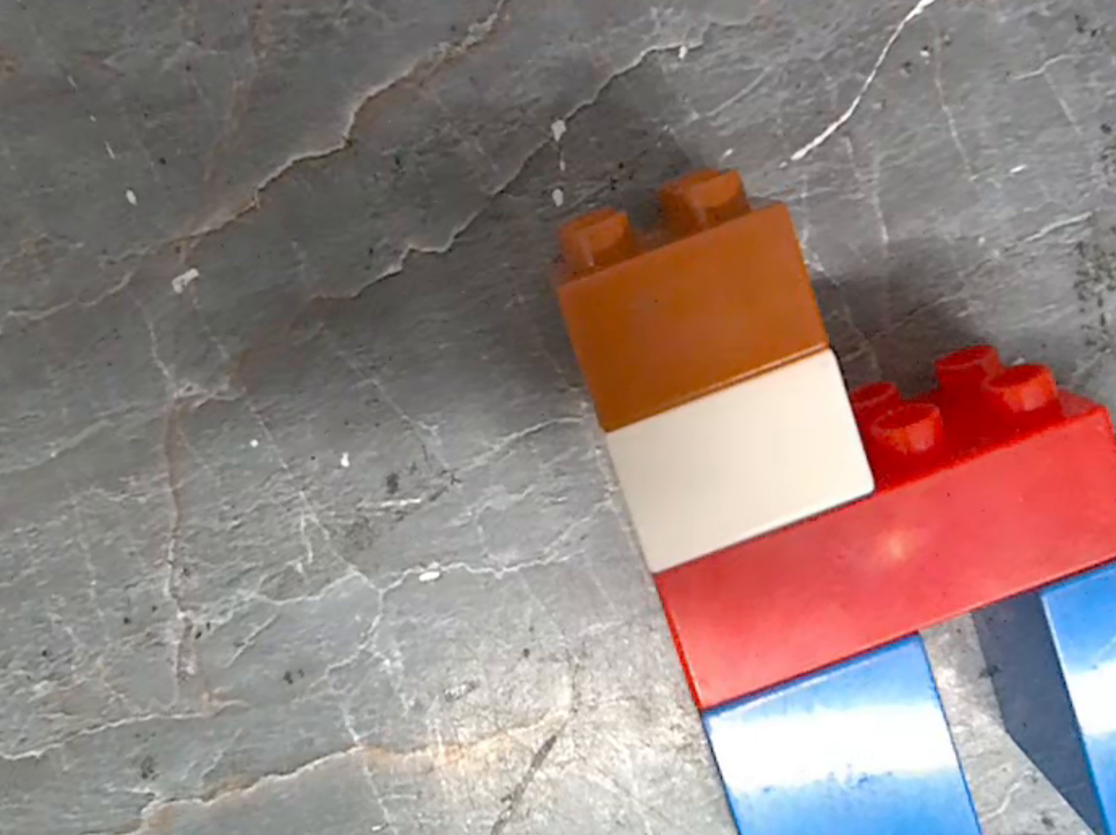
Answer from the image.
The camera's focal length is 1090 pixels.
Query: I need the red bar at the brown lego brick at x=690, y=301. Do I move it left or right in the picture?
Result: left
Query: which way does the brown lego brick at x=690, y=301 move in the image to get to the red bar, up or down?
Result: down
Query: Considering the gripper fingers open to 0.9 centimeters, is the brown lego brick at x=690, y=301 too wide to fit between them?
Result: yes
